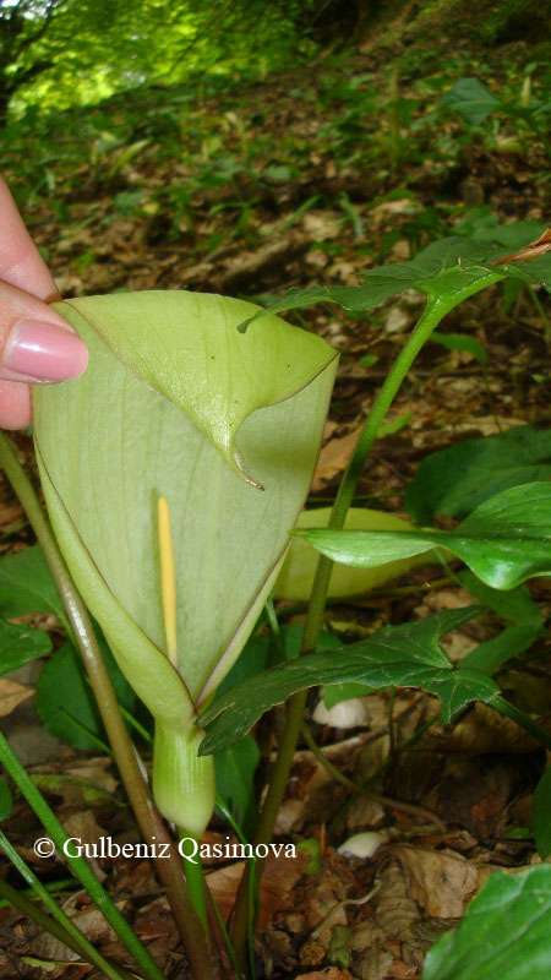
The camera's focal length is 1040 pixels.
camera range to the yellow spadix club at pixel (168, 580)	0.241m.
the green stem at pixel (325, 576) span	0.155m.
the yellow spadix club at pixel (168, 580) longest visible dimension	0.040m.
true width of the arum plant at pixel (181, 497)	0.061m.
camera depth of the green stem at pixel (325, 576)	0.238m.
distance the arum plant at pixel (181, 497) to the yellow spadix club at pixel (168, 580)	0.022m.
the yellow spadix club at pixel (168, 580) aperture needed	0.003m.
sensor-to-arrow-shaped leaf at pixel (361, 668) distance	0.201m.
